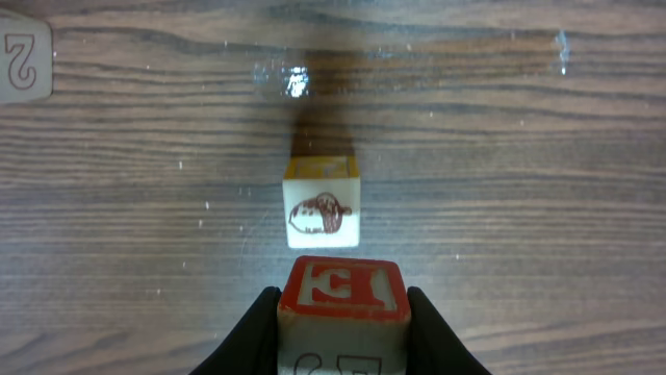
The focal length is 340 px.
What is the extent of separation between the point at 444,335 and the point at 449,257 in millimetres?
117

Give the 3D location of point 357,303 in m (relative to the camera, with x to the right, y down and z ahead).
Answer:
(0.005, 0.027, 0.080)

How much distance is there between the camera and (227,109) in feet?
0.482

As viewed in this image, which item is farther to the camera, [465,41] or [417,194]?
[417,194]

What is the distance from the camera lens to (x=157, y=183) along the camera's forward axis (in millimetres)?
160

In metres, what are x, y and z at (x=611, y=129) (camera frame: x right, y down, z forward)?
(0.124, -0.026, 0.150)

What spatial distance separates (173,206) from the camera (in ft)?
0.539

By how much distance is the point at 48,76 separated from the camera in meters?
0.139

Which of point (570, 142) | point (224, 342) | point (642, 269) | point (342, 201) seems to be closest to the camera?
point (224, 342)

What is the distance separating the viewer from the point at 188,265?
17.7 cm

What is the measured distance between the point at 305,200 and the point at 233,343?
0.237 feet

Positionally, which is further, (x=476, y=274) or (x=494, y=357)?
(x=494, y=357)

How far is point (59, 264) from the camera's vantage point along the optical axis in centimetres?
17.7

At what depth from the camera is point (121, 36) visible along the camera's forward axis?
136mm

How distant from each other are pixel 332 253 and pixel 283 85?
0.281 ft

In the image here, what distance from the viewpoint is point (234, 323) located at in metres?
0.192

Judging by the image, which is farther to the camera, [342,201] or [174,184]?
[174,184]

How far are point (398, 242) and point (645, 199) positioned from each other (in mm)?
122

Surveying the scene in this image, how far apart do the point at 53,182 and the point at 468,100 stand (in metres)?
0.196

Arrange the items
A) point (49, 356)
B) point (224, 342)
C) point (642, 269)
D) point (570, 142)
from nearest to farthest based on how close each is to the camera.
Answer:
point (224, 342) < point (570, 142) < point (642, 269) < point (49, 356)

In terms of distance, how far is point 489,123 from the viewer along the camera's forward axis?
149 mm

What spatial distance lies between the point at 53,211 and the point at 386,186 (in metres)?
0.164

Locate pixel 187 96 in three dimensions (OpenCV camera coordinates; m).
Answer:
(-0.063, -0.040, 0.145)
